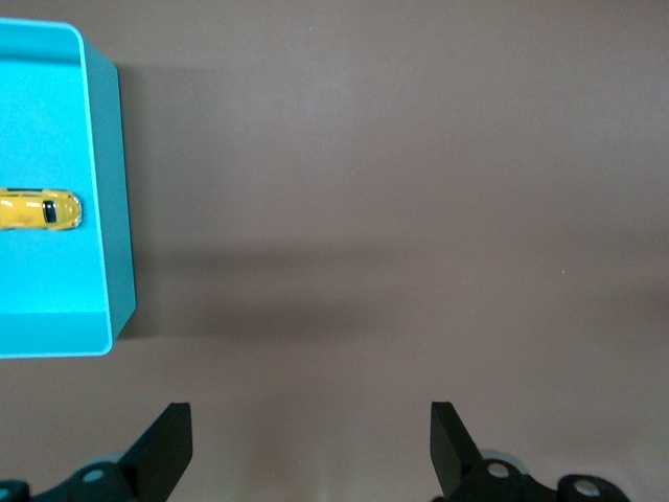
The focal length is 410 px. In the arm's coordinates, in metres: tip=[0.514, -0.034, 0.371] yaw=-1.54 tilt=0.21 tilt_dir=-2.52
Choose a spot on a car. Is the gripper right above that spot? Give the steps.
Car: pixel (43, 208)
Spot straight below the gripper: (295, 229)
Offset right in the picture: about -0.281 m
Offset up in the picture: about 0.043 m
Picture right, in the arm's axes = (cos(yaw), sin(yaw)) = (cos(-1.54), sin(-1.54)) = (0.031, -1.000)
Picture up, in the arm's axes = (-sin(yaw), cos(yaw)) = (1.000, 0.031)
Move = offset right * picture right + offset up * picture up = -0.281 * (0.031, -1.000) + 0.043 * (1.000, 0.031) = (0.034, 0.282) m
New position = tip + move = (0.514, -0.034) + (0.034, 0.282) = (0.548, 0.248) m
Length of the move = sqrt(0.034^2 + 0.282^2) = 0.284 m
Lined up (within 0.02 m)? 0.284 >= 0.02, so no
